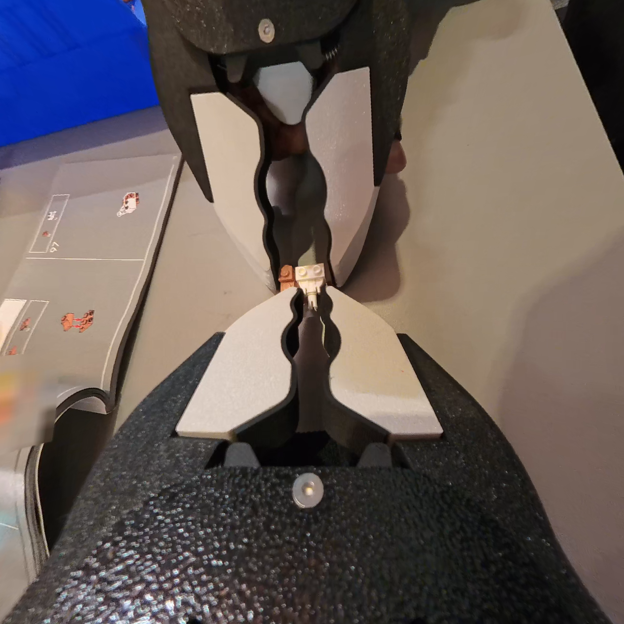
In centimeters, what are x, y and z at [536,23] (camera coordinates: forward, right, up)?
(17.5, 15.0, 19.3)

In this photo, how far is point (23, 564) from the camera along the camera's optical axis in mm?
132

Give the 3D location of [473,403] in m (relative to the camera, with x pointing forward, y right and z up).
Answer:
(0.070, 0.043, -0.024)

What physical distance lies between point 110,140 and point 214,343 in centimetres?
26.5

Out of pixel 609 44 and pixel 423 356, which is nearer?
pixel 423 356

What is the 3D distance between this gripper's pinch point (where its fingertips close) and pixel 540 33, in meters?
0.230

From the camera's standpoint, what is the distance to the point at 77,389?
14.4 cm

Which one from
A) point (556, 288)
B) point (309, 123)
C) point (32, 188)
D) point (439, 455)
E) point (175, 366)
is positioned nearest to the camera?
point (439, 455)

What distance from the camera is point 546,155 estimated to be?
15.0 cm

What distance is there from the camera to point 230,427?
0.064m

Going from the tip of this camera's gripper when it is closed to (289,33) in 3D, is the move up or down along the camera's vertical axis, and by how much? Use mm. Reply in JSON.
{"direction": "up", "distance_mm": 86}

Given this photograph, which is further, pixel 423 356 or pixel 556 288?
pixel 556 288

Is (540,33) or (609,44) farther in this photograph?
(540,33)

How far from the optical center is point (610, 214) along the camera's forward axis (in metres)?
0.135

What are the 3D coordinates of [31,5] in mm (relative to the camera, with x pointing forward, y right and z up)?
(163, -175, 191)

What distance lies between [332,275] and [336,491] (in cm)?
10.8

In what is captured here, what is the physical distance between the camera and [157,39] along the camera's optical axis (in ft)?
0.319

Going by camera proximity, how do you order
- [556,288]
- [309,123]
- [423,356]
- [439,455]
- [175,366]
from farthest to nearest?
1. [175,366]
2. [556,288]
3. [309,123]
4. [423,356]
5. [439,455]

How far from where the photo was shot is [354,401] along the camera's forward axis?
70mm

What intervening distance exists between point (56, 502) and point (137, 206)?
20.1 cm

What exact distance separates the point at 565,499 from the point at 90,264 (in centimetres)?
30.7

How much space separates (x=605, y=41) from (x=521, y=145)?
67mm

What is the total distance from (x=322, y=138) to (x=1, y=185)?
0.336 metres

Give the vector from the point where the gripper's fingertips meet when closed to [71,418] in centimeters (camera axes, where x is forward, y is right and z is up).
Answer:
(2.4, -15.2, -7.9)

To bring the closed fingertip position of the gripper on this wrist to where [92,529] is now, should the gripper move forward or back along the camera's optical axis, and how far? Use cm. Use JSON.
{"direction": "back", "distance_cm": 9.6}

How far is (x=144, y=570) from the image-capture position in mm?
40

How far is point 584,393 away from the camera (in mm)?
118
